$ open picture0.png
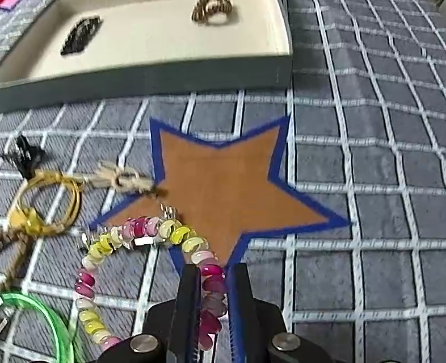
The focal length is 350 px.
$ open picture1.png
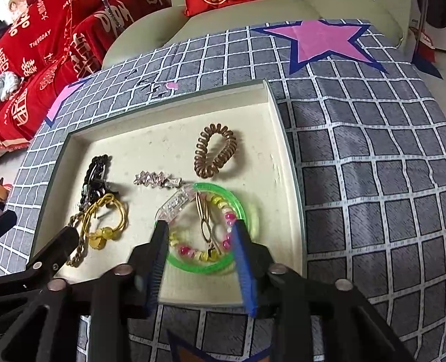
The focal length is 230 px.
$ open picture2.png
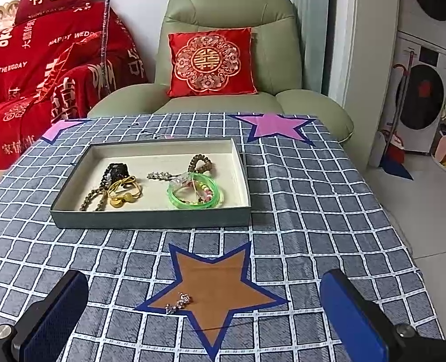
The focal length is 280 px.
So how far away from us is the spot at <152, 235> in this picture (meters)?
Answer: 0.359 m
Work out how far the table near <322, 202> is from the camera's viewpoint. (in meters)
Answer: 0.429 m
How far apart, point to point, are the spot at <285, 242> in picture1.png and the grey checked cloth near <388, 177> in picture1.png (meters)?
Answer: 0.120 m
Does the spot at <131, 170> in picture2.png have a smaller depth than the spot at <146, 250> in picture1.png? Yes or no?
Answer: no
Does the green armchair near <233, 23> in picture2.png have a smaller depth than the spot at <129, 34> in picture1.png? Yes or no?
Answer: no
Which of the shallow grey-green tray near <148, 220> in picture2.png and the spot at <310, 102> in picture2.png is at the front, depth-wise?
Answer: the shallow grey-green tray near <148, 220> in picture2.png
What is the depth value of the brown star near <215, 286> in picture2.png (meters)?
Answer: 0.296 m
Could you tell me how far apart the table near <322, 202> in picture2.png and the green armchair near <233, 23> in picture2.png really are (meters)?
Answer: 1.220 m
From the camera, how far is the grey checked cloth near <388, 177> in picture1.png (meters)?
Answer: 0.173 m
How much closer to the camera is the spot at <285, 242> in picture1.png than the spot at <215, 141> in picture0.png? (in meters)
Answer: 0.074 m
